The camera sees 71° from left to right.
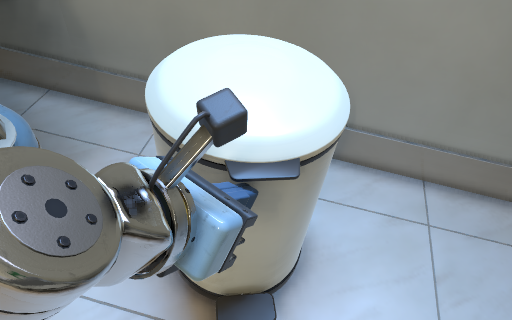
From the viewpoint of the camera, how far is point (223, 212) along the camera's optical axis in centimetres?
24.5

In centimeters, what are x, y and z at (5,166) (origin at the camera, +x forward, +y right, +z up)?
(14.3, -9.9, -0.3)

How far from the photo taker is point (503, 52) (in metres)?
0.62

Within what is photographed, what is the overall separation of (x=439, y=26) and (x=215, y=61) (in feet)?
1.40

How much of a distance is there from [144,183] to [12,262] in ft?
0.30

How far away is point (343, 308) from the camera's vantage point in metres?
0.63

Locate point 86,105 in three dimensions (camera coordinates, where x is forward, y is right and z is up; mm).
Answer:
(940, -442, 142)

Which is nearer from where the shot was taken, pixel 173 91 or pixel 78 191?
pixel 78 191

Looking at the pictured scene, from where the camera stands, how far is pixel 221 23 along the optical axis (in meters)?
0.72

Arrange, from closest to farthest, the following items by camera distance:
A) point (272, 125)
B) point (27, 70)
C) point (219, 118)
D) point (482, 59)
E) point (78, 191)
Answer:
1. point (78, 191)
2. point (219, 118)
3. point (272, 125)
4. point (482, 59)
5. point (27, 70)

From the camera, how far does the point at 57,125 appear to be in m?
0.88

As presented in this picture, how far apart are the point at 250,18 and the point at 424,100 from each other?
1.251 feet

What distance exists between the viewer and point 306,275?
66.5 centimetres

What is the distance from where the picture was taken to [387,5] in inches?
24.29

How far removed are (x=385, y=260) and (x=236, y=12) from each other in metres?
0.56

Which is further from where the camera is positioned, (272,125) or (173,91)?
(173,91)

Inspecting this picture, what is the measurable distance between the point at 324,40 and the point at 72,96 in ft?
2.23

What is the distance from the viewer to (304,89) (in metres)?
0.41

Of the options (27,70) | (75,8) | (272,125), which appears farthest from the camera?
(27,70)

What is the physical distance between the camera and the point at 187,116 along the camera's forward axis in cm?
37.3

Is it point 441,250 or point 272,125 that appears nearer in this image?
point 272,125

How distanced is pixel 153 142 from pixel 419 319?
0.67m

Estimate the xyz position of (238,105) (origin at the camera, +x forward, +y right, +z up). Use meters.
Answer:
(0.212, -0.010, 0.032)
